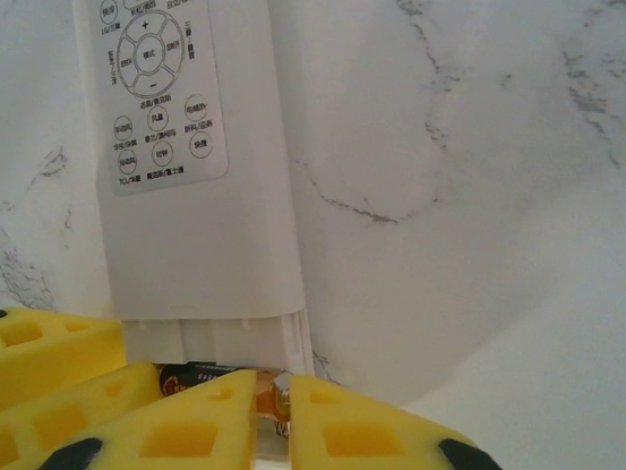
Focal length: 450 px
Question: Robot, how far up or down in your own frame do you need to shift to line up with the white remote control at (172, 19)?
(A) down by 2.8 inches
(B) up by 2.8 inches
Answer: (B)

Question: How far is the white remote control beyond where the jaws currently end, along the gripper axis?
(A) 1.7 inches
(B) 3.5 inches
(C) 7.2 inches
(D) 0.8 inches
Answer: (A)

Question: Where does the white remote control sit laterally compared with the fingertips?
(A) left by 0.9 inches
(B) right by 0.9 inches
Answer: (A)

